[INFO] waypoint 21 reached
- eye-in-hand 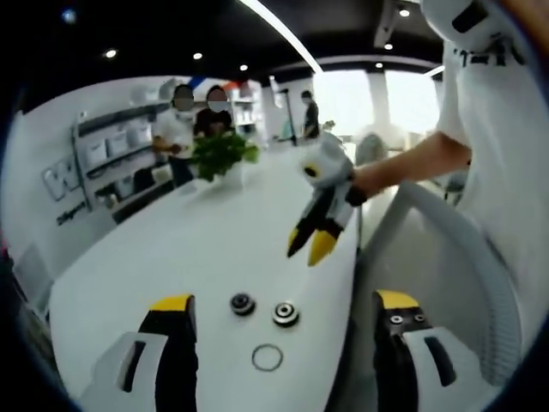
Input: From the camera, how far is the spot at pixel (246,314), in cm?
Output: 26.8 centimeters.
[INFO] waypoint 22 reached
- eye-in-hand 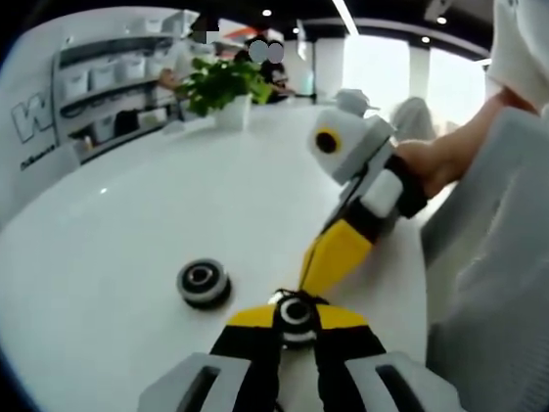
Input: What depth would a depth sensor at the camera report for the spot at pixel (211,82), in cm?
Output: 61.3 centimeters.
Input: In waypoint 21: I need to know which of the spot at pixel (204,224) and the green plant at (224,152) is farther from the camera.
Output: The green plant at (224,152).
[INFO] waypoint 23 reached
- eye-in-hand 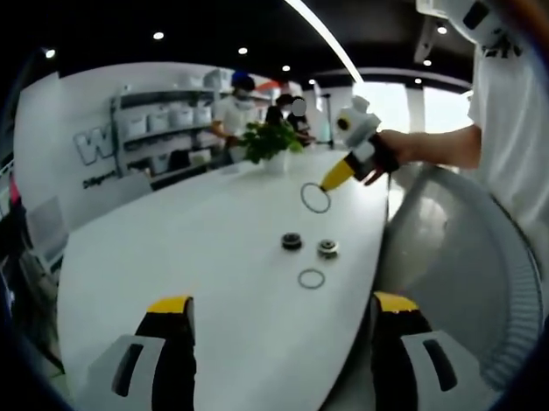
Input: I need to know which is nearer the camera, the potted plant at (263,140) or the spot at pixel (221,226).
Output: The spot at pixel (221,226).
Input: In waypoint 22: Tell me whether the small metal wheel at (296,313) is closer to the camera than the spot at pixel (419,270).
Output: Yes.
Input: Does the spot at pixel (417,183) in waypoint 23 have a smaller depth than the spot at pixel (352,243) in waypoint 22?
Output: No.
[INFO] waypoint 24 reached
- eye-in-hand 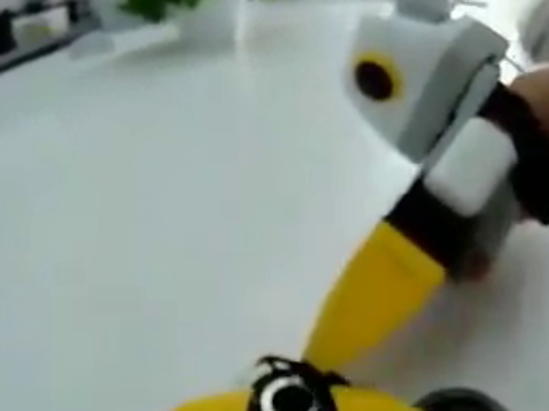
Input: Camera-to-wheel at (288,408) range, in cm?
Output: 12.1 centimeters.
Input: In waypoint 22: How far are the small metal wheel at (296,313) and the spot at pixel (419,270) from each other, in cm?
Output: 12.8 centimeters.
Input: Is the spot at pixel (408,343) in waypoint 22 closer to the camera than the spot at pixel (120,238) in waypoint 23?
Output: Yes.
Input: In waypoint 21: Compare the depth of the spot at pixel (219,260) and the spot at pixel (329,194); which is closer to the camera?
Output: The spot at pixel (329,194).
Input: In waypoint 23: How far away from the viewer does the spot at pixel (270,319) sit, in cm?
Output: 21.9 centimeters.
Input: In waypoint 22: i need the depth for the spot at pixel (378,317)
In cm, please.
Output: 12.5 centimeters.
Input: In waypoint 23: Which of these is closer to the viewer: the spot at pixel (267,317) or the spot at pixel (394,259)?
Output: The spot at pixel (267,317).
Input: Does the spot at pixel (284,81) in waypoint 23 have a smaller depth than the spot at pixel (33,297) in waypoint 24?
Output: No.
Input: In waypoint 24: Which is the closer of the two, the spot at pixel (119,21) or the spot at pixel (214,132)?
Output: The spot at pixel (214,132).
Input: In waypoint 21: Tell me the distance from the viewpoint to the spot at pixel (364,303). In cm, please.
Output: 25.5 centimeters.
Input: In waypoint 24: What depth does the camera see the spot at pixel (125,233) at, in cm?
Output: 23.6 centimeters.
